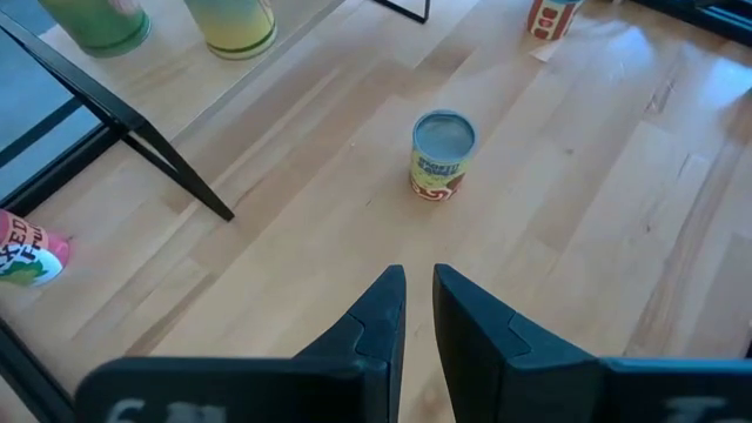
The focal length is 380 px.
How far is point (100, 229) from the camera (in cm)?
43.5
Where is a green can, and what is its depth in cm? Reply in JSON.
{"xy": [106, 24], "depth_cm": 32.4}
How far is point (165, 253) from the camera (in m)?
0.42
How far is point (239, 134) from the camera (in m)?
0.49
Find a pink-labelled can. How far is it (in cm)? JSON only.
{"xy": [35, 250], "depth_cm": 38.3}
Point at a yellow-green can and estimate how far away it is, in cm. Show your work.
Pixel: (444, 139)
Edges: (440, 199), (447, 110)
Size in the image = sqrt((447 - 440)**2 + (199 - 110)**2) = 89 px
Actual size ~ 9.8 cm
Depth = focal length * actual size / size in the image = 380 * 9.8 / 89 = 41.8 cm
